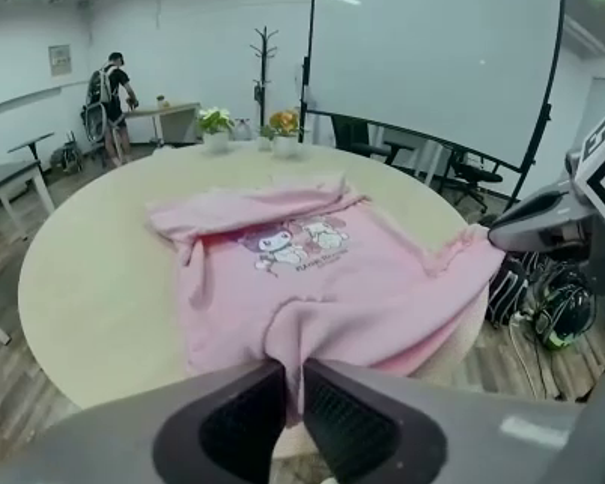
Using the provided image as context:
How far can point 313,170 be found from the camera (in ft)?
2.045

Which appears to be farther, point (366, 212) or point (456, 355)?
point (366, 212)

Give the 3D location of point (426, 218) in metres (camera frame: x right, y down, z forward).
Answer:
(0.268, -0.051, 0.460)

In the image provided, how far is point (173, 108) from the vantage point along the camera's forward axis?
8.558ft

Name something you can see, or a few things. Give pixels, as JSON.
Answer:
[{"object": "pink cloth", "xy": [286, 343]}]

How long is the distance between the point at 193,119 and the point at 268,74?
1425 mm

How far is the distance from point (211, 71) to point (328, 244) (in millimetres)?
3676

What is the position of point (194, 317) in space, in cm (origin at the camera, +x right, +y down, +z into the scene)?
(-10.6, 7.5, 20.4)

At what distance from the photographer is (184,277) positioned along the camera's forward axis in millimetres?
232

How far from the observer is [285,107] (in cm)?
283.4

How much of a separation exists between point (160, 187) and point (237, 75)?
317.0cm

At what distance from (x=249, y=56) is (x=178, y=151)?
110.96 inches

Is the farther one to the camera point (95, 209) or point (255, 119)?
point (255, 119)

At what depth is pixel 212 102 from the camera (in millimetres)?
2962

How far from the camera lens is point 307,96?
1.210 m

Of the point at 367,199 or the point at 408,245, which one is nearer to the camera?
the point at 408,245

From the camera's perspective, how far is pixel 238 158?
0.674m

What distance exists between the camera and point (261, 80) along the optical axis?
2635 millimetres
